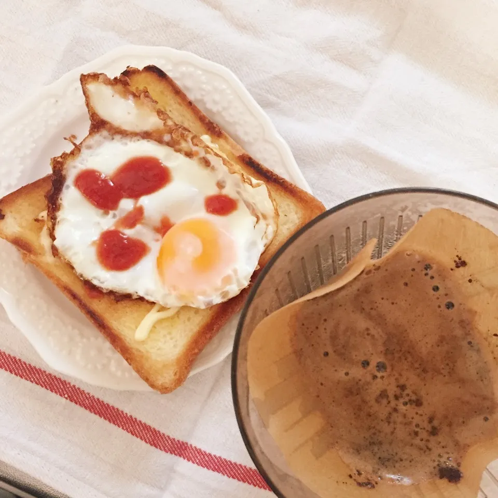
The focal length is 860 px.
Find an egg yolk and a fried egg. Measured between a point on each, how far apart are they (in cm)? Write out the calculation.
Egg yolk: at (195, 256), depth ≈ 40.1 cm
Fried egg: at (161, 220), depth ≈ 41.0 cm
Difference in the image plane ≈ 2.4 cm
Depth difference = 41.0 - 40.1 = 0.9 cm
Straight-line distance = sqrt(difference in the image plane^2 + depth difference^2) = sqrt(2.4^2 + 0.9^2) = 2.6 cm
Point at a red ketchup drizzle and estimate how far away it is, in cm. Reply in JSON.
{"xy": [123, 182], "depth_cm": 40.7}
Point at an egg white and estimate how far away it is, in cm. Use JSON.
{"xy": [155, 207], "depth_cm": 40.7}
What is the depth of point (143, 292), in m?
0.409
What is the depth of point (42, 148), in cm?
42.8
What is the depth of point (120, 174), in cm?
40.9
